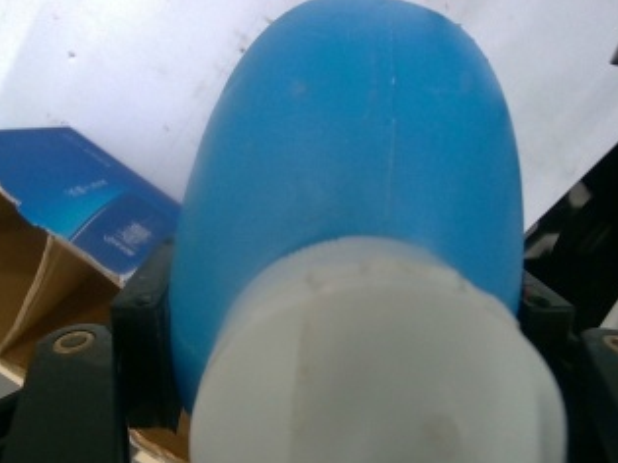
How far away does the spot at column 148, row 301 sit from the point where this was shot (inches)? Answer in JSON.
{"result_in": 3.4}
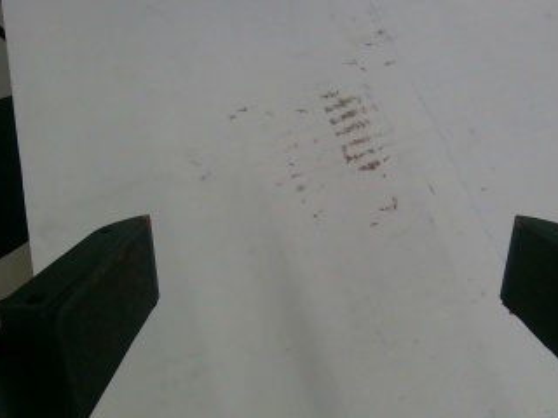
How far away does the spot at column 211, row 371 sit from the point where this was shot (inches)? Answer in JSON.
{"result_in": 9.1}
